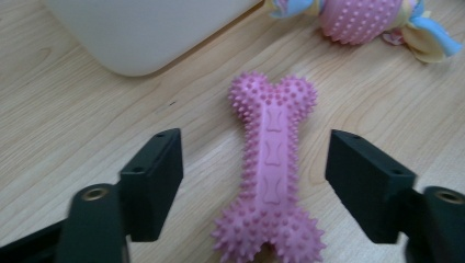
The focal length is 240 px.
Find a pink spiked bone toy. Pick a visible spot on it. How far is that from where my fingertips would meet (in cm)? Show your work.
Where the fingertips would meet: at (252, 147), depth: about 11.4 cm
Pink spiked bone toy: at (263, 218), depth: about 11.9 cm
Ahead = object depth - fingertip depth = 11.9 - 11.4 = 0.5 cm
Right of the fingertips: about 0.6 cm
Down from the fingertips: about 3.6 cm
Distance = sqrt(ahead^2 + right^2 + down^2) = sqrt(0.5^2 + 0.6^2 + 3.6^2) = 3.7 cm
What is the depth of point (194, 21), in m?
0.170
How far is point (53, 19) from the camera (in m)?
0.215
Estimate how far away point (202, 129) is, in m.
0.170
